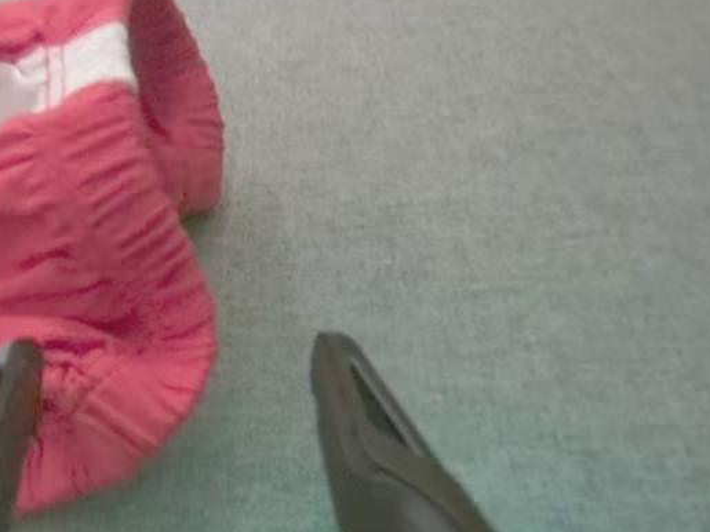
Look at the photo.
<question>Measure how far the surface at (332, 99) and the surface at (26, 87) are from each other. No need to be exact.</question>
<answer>10 cm</answer>
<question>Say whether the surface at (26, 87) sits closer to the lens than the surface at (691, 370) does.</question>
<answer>Yes</answer>
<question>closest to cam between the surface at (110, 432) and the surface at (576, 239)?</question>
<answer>The surface at (110, 432)</answer>
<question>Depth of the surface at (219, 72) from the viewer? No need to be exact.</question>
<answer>22 cm</answer>
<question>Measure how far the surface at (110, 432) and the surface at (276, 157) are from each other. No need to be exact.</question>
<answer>10 cm</answer>
